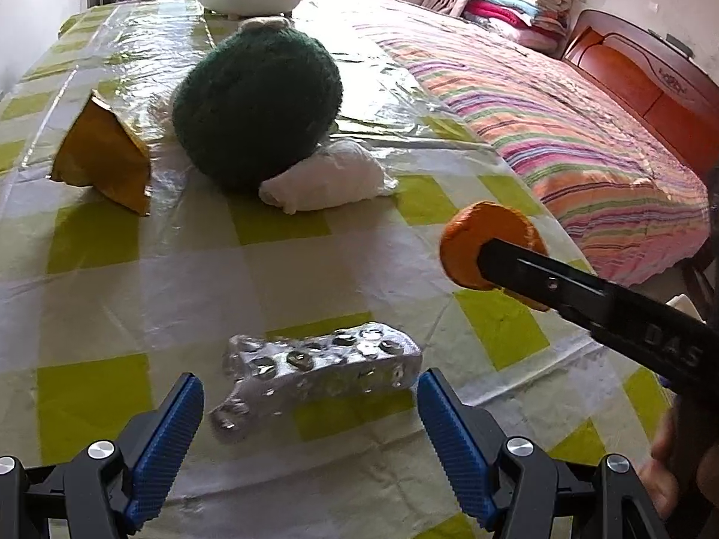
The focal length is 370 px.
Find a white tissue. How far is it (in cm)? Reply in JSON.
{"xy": [341, 173], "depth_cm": 21.3}
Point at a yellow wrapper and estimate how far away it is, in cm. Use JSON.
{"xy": [102, 154], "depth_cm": 18.5}
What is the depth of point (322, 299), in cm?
19.1
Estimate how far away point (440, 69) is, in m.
0.540
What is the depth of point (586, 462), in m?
0.148
